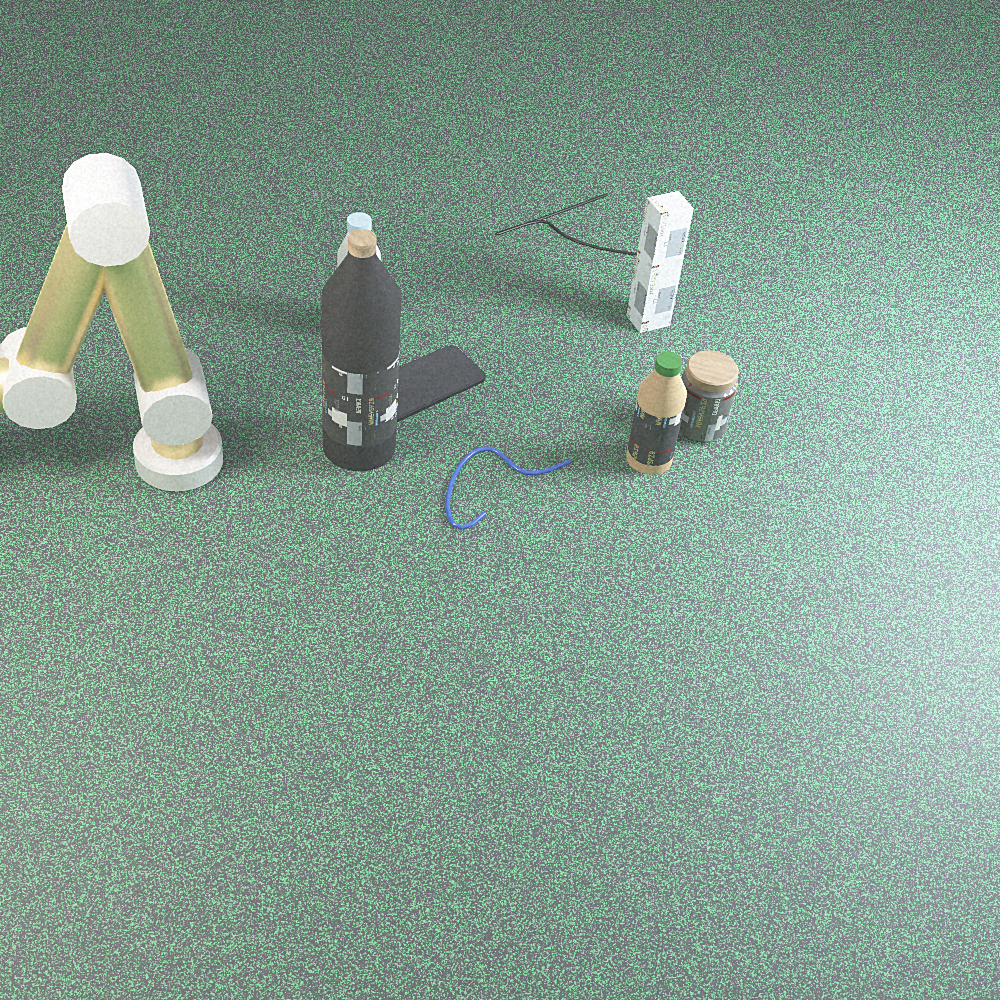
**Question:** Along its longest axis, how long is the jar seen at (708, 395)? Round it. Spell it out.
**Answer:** Eleven centimetres.

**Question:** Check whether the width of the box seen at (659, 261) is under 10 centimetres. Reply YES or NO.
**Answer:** YES.

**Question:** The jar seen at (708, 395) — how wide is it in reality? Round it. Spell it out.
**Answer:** Six centimetres.

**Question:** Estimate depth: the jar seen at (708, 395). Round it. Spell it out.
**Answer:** One hundred eighty-eight centimetres.

